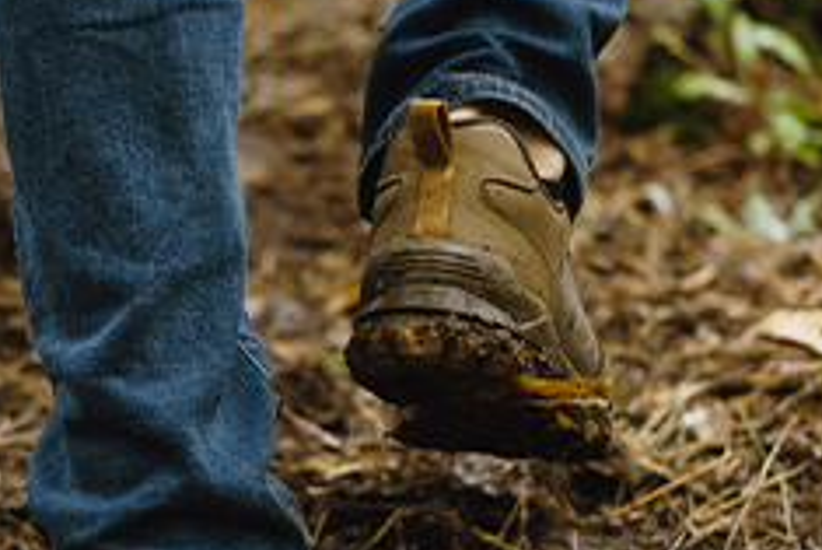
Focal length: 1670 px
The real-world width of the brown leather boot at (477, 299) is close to 10.3 centimetres.
